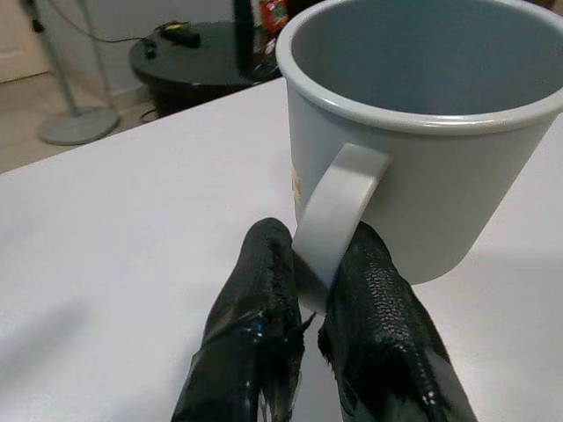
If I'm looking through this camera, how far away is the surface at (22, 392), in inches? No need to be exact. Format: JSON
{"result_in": 6}
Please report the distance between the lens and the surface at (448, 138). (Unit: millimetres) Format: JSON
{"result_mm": 79}
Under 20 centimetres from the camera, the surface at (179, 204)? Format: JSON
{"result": false}
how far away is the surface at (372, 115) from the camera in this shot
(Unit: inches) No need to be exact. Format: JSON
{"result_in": 3}
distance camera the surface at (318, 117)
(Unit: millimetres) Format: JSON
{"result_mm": 90}
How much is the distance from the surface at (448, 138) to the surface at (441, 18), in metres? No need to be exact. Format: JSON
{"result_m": 0.08}
